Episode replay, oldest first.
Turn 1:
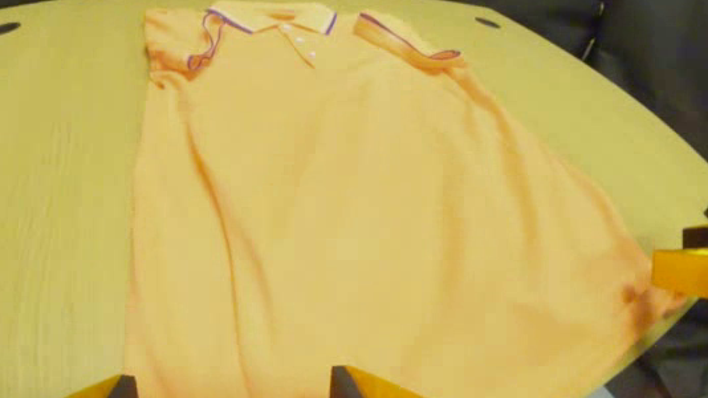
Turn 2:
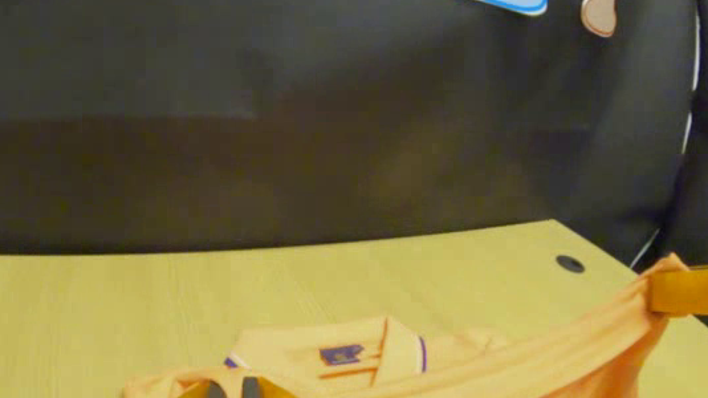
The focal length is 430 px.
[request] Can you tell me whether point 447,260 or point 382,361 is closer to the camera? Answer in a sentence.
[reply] Point 382,361 sits closer.
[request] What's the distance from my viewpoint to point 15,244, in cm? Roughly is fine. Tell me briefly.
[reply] Depth: 37 centimeters.
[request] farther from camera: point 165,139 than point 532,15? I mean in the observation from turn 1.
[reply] no
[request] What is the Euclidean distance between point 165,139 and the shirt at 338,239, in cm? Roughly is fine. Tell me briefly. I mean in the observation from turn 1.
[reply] 15 centimeters or so.
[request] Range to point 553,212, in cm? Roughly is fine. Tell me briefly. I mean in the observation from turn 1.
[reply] Looks like 31 centimeters.
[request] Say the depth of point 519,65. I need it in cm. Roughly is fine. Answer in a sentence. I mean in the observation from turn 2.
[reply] I'd say 56 centimeters.
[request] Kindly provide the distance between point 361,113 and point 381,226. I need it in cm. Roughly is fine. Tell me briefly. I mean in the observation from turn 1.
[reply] Estimated: 14 centimeters.
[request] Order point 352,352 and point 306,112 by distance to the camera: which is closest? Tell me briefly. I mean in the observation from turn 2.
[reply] Point 352,352, I think.
